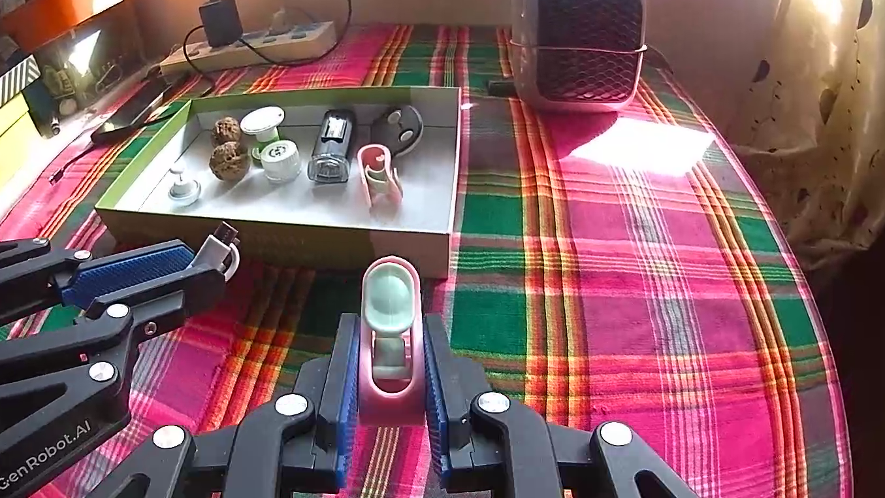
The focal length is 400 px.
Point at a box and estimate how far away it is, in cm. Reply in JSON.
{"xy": [307, 225], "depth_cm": 19.4}
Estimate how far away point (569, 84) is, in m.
0.285
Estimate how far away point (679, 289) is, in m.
0.179
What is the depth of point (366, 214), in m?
0.245
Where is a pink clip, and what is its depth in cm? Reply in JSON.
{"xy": [394, 381], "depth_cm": 10.1}
